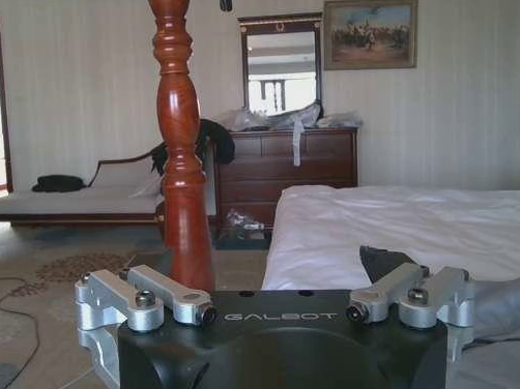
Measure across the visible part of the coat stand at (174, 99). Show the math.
Physical size ≈ 7.1 cm
Edge pixels: (156, 101), (195, 98)
Apparent size = √((195 - 156)² + (101 - 98)²) = 39 px
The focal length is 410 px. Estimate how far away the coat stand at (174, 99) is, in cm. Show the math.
Distance from the camera = focal length × physical size / apparent size = 410 × 7.1 / 39 = 74.6 cm
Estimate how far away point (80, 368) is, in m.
1.597
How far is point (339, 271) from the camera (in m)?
0.804
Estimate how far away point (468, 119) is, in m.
3.631
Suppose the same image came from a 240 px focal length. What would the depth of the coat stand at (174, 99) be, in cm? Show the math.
Distance from the camera = focal length × physical size / apparent size = 240 × 7.1 / 39 = 43.7 cm
